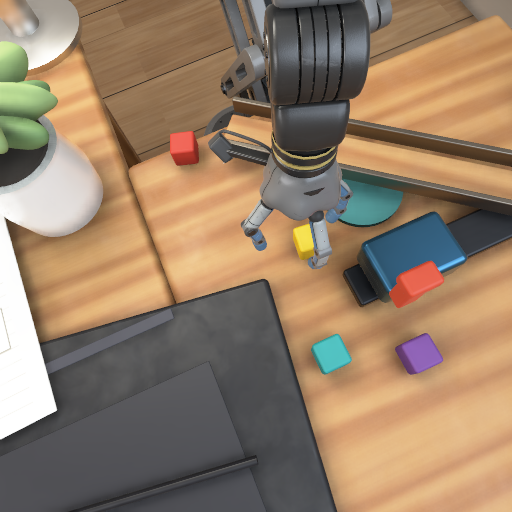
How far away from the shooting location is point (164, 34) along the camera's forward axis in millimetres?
1691

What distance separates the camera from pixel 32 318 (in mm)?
528

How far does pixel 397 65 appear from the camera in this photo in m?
0.617

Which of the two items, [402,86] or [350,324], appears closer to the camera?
[350,324]

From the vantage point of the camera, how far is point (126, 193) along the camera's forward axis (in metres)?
0.581

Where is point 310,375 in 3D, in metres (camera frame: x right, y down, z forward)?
(0.065, 0.142, 0.474)

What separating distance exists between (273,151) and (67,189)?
29.0 centimetres

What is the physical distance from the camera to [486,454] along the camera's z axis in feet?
1.417

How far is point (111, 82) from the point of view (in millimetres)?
1626

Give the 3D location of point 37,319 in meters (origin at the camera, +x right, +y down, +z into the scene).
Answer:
(-0.287, 0.084, 0.527)

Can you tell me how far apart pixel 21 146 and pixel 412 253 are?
0.434 metres

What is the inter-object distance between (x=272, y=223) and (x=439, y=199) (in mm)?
215

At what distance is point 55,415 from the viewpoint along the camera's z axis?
1.539 ft

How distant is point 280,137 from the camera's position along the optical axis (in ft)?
1.035

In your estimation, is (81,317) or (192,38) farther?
(192,38)

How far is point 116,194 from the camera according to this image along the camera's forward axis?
58.1 centimetres

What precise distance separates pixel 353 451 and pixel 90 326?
353mm

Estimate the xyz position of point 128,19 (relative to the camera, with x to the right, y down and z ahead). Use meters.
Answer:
(-0.554, -1.027, 1.739)

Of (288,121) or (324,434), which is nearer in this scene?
(288,121)

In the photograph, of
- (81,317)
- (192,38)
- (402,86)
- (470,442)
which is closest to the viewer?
(470,442)

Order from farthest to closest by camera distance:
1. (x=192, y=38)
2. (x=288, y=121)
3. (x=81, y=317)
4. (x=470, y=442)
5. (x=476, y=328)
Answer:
(x=192, y=38) > (x=81, y=317) > (x=476, y=328) > (x=470, y=442) > (x=288, y=121)

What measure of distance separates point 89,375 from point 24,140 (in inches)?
10.77

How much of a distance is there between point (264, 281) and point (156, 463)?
23.8 centimetres
